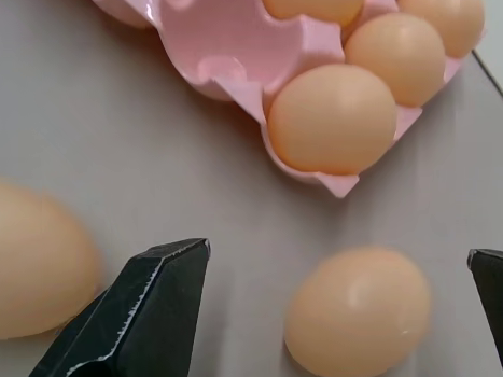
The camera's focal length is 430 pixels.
**For a two-finger grasp, how wide is the egg at (359, 312) in centimetres? Roughly is fine.**
approximately 4cm

**Camera-to-egg at (359, 312) range in centimetres? Roughly is fine.**
approximately 11cm

